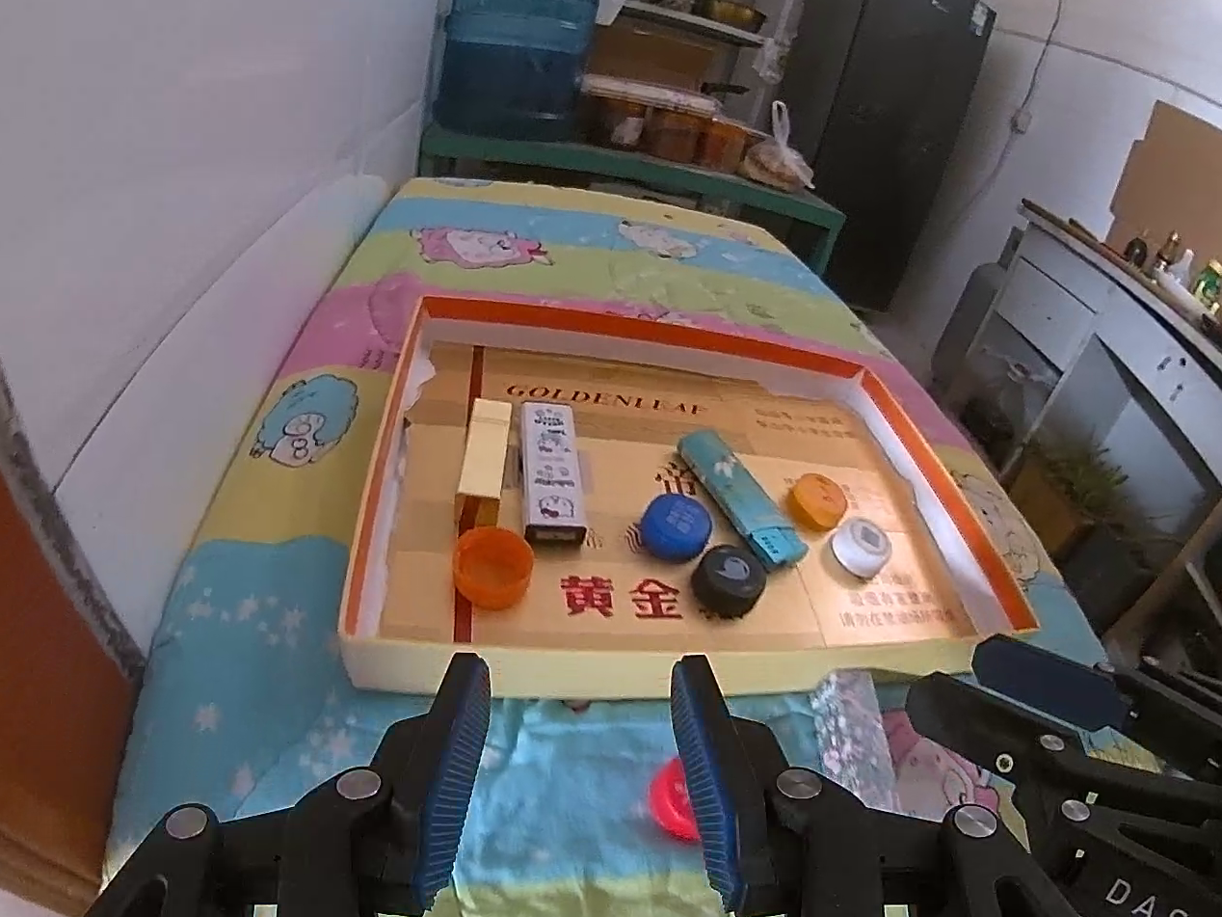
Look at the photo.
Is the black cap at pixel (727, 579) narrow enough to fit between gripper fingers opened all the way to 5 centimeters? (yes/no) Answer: yes
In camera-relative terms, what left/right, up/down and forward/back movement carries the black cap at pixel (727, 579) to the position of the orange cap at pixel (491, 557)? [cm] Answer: left 9.3 centimeters, up 1.0 centimeters, back 1.1 centimeters
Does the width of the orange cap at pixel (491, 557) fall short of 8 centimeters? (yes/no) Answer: yes
